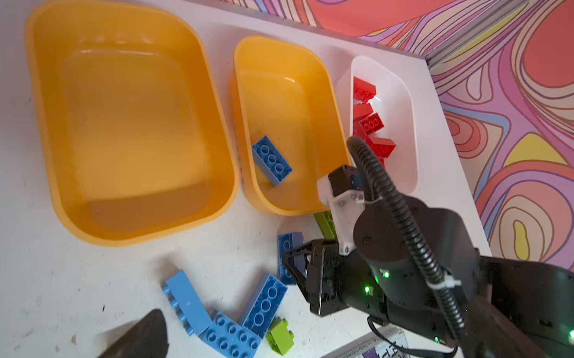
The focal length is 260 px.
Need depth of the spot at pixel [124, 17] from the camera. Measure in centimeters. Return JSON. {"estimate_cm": 30.6}
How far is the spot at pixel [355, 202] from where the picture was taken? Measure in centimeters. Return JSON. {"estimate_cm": 29.0}
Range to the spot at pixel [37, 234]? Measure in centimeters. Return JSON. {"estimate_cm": 26.5}
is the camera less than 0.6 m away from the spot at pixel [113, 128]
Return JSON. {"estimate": true}
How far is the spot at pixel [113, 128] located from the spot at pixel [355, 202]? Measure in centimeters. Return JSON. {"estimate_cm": 29.3}
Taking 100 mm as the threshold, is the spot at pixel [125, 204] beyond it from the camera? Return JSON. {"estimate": true}
